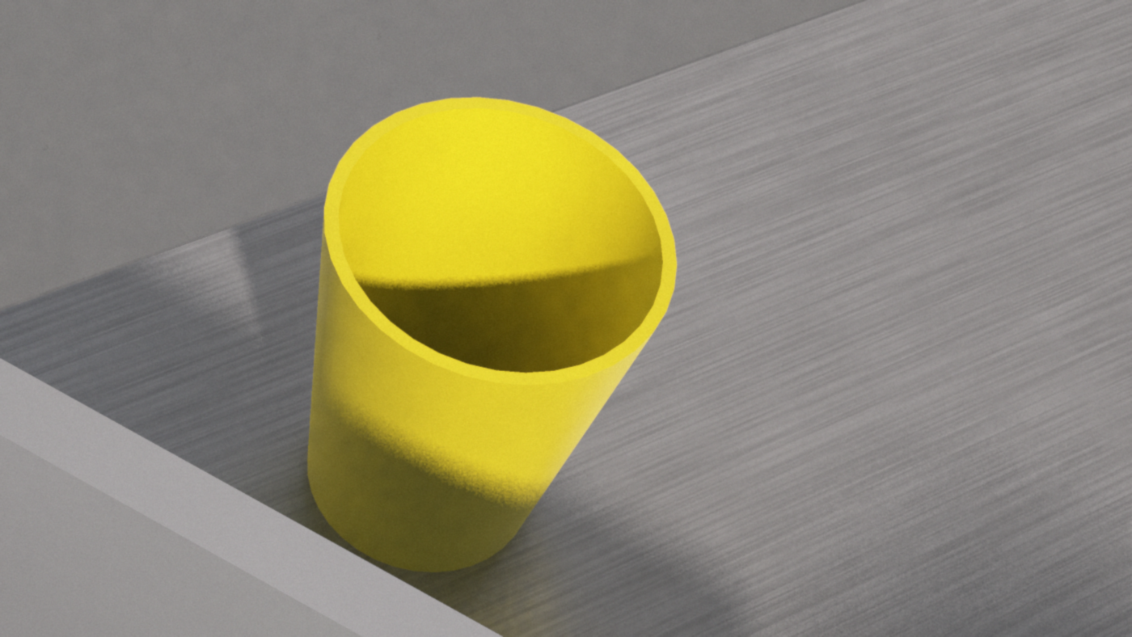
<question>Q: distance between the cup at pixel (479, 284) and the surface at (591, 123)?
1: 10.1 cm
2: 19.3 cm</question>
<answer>1</answer>
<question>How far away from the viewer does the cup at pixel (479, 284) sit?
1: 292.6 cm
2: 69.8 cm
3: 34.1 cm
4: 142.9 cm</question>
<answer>2</answer>
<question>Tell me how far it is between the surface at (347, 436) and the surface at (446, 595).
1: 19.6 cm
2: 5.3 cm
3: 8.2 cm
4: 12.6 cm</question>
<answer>2</answer>
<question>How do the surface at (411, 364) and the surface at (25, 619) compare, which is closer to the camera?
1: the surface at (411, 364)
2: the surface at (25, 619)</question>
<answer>2</answer>
